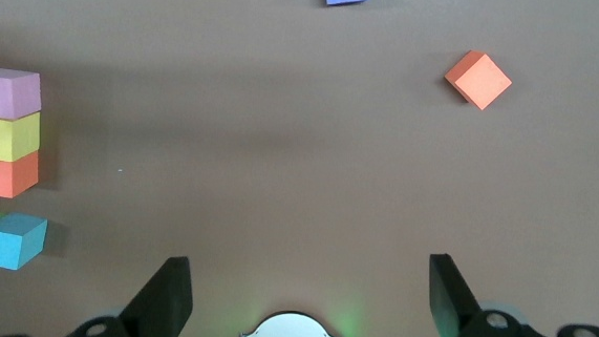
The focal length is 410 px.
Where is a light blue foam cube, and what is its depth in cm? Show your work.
Location: (22, 231)
Edges: (23, 214), (23, 265)
Apparent size = 265 - 214 = 51 px
Real size ~ 8.1 cm
Depth = focal length * real size / apparent size = 410 * 8.1 / 51 = 65.1 cm
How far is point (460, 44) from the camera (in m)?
0.629
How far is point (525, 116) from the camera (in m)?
0.660
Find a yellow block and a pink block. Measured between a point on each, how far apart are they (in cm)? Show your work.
Yellow block: pixel (19, 134), depth ~ 59.6 cm
Pink block: pixel (19, 85), depth ~ 57.9 cm
Gap in the image plane ~ 7.3 cm
Depth gap = 59.6 - 57.9 = 1.7 cm
Distance = sqrt(gap in the image plane**2 + depth gap**2) = sqrt(7.3**2 + 1.7**2) = 7.5 cm
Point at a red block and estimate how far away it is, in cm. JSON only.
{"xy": [19, 173], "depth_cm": 61.2}
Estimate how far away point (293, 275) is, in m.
0.720
